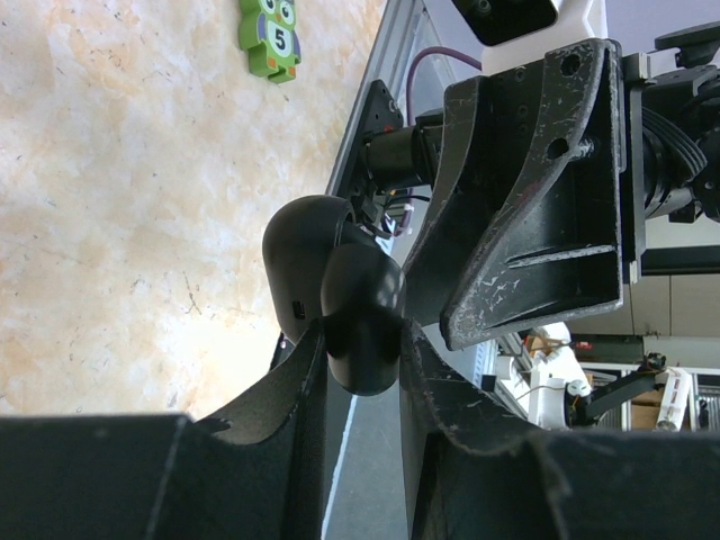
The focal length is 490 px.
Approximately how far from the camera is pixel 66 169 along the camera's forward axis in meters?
0.26

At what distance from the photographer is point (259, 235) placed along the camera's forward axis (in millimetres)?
386

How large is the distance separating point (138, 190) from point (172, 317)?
0.08 meters

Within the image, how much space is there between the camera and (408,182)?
19.85 inches

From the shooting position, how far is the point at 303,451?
7.7 centimetres

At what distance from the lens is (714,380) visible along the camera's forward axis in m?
3.27

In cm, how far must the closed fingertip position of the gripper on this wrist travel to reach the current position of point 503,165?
11.3

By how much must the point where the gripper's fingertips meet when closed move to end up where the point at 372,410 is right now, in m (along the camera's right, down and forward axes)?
(0.012, 0.129, 0.367)

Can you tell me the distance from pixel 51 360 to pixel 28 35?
16.5 centimetres

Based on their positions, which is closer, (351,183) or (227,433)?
(227,433)

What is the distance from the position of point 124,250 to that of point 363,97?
0.34 metres

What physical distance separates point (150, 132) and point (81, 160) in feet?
0.17

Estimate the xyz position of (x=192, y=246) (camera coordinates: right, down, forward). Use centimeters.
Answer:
(-11.3, -1.6, 32.9)

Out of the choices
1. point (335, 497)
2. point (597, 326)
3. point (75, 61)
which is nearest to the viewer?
point (75, 61)

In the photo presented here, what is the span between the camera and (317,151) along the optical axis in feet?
1.50

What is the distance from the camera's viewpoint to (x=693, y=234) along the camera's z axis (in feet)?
13.76

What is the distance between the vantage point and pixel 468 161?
0.21 metres

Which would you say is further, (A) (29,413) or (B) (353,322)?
(A) (29,413)

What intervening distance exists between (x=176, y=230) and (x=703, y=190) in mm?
297

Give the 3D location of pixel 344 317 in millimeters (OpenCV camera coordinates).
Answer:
(-4, 12, 126)

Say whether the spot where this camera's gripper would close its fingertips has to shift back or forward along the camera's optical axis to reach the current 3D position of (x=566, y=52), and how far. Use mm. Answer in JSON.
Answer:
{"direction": "forward", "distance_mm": 30}

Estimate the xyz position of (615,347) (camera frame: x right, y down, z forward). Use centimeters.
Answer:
(218.4, 65.7, 409.5)

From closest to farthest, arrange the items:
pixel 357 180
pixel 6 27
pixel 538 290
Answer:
pixel 538 290
pixel 6 27
pixel 357 180

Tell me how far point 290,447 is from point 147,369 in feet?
0.86

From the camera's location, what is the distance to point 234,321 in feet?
1.18

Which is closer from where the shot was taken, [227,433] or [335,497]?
[227,433]

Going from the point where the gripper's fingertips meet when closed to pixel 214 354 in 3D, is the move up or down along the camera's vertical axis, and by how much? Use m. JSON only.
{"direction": "down", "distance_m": 0.040}
